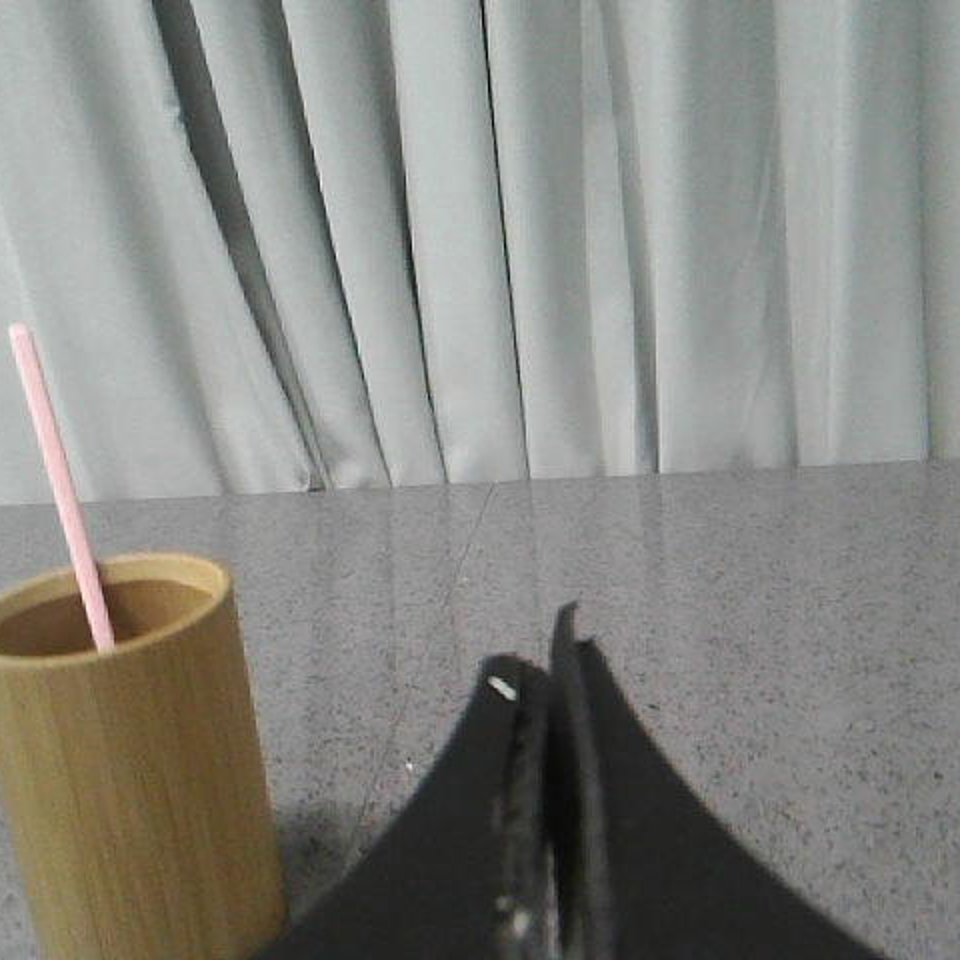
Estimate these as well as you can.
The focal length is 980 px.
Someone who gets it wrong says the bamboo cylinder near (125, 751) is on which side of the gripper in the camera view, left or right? right
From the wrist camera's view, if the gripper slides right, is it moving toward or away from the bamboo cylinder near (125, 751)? away from
